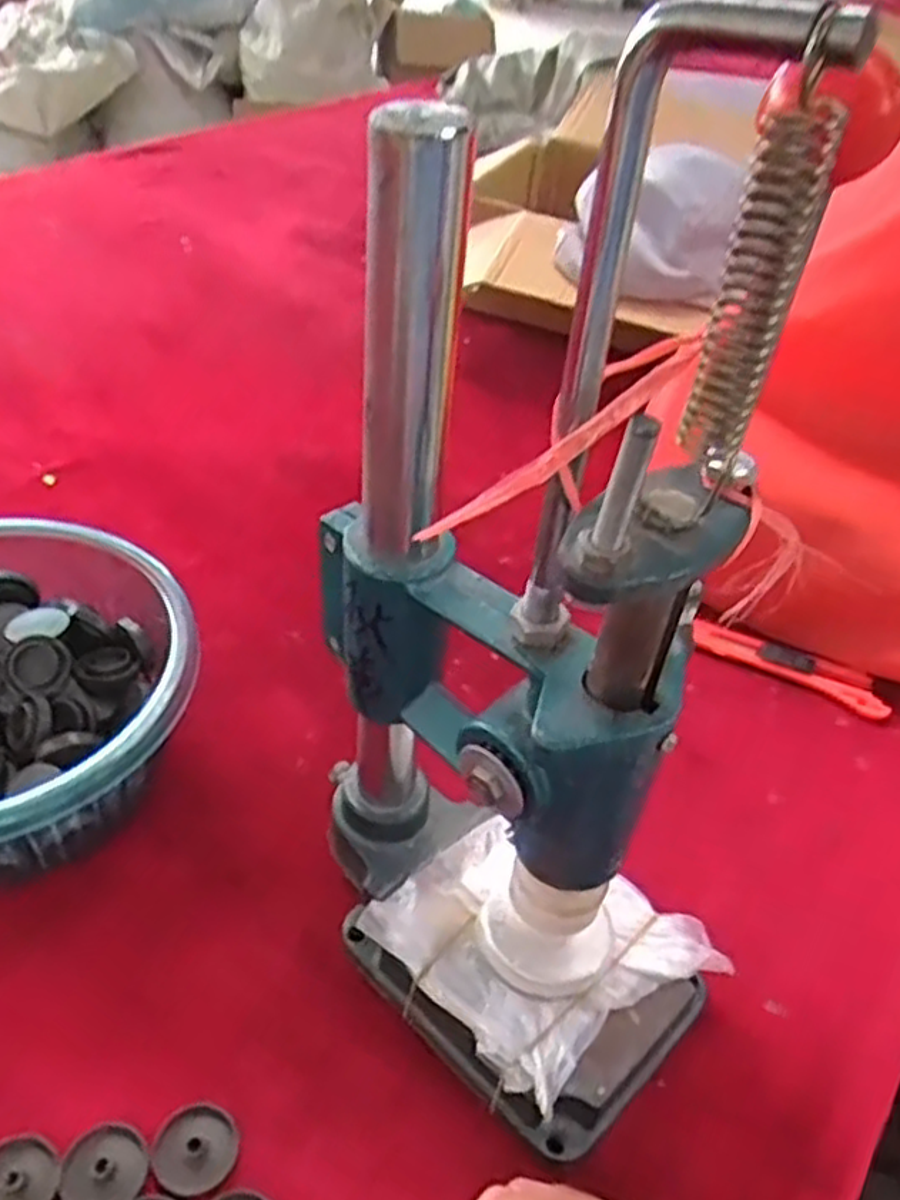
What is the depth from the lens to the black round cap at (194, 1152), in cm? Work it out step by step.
Opposite edges: (195, 1104), (194, 1199)
Physical size parallel to the image plane ≈ 3.9 cm
Size in the image = √((195 − 194)² + (1199 − 1104)²) = 95 px
Focal length ≈ 900 px
Depth = focal length × physical size / size in the image = 900 × 3.9 / 95 = 36.9 cm
